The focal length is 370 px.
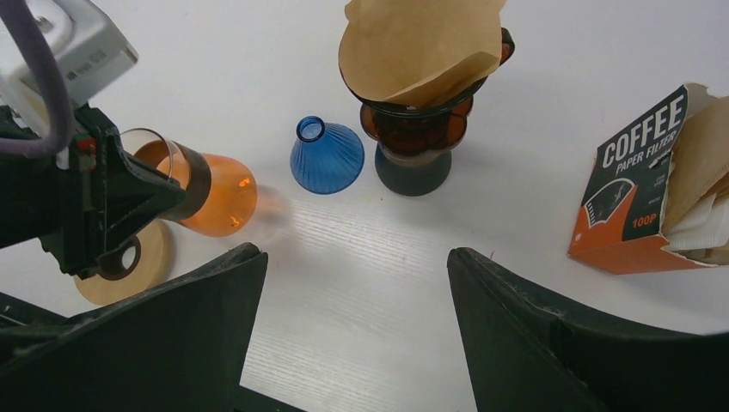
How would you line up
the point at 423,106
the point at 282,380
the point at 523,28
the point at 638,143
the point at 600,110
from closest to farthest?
the point at 423,106 < the point at 638,143 < the point at 282,380 < the point at 600,110 < the point at 523,28

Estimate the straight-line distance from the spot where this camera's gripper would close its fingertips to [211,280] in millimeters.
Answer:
63

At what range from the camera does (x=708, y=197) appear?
247 mm

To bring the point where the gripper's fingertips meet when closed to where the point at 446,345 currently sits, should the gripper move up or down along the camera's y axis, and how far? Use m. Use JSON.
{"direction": "down", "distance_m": 0.131}

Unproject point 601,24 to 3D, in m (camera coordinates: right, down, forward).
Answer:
(0.305, -0.229, 0.465)

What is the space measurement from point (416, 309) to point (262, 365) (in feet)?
0.60

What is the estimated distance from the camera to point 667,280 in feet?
1.24

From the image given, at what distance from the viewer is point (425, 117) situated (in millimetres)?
238

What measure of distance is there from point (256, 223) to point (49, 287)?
288 millimetres

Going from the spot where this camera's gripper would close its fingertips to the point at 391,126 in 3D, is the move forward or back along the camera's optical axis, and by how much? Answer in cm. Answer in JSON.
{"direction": "forward", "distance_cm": 14.2}

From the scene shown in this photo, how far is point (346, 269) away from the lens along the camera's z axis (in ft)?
1.40

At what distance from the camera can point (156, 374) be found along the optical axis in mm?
71

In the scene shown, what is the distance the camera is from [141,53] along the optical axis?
560 millimetres

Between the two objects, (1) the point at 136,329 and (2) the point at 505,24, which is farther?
(2) the point at 505,24

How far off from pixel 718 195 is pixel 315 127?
33.7 cm

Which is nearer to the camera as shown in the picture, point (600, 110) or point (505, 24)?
point (600, 110)

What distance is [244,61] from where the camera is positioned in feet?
1.73

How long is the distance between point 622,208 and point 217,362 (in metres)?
0.35

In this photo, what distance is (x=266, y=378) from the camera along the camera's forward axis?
40.8 cm

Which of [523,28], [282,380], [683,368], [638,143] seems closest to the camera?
[683,368]

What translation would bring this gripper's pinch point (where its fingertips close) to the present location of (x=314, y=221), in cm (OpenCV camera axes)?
(-5.5, 0.3, 29.9)

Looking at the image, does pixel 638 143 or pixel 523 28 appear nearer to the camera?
pixel 638 143

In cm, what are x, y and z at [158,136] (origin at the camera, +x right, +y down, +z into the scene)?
(-16.8, -5.6, 30.5)

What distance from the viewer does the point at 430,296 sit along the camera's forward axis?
0.41 metres

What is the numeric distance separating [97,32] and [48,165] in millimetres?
74

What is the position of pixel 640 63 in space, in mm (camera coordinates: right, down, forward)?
(339, -171, 444)

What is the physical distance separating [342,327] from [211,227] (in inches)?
6.95
